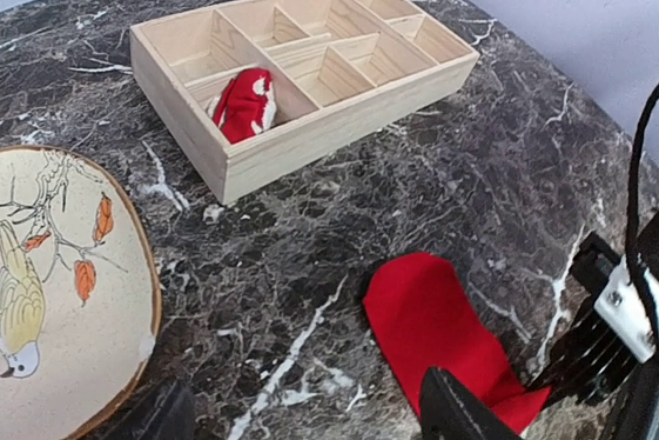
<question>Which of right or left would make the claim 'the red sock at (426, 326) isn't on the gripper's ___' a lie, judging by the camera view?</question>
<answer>right</answer>
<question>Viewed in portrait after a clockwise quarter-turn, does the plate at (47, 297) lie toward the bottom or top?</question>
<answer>top</answer>
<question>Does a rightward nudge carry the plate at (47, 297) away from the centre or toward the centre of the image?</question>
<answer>toward the centre</answer>
